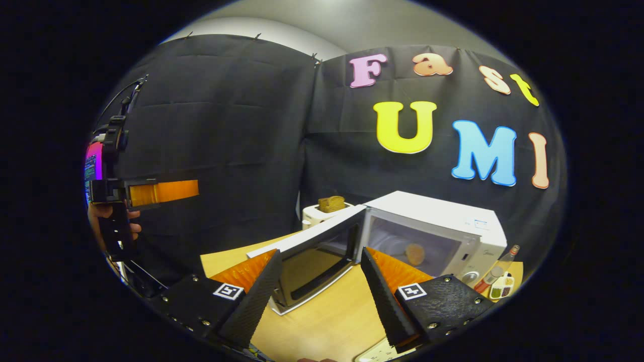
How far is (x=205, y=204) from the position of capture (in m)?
0.715

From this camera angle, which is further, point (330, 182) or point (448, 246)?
point (330, 182)

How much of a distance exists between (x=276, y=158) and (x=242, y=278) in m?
0.956

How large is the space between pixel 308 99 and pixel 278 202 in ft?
2.835

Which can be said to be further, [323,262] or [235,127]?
[235,127]

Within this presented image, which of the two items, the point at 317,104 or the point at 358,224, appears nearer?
the point at 358,224

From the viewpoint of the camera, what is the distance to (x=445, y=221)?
11.62 inches

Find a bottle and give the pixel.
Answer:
[509,256]

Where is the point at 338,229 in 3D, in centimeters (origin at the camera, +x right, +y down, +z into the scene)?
(3.3, 11.2, 33.9)

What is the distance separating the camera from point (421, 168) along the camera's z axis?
2.052 ft

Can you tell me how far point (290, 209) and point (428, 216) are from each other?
2.936 feet

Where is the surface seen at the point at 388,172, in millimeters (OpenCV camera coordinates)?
(322, -70, 747)

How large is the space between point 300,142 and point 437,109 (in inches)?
34.56

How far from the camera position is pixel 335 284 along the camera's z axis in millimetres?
371

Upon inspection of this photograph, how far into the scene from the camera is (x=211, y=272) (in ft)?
1.103

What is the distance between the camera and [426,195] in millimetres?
614

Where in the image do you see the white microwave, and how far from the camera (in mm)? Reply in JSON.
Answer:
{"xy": [453, 213], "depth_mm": 336}

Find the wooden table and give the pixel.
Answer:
(332, 322)

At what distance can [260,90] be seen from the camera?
0.764 m

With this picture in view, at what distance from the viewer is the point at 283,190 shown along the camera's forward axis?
1.044 m
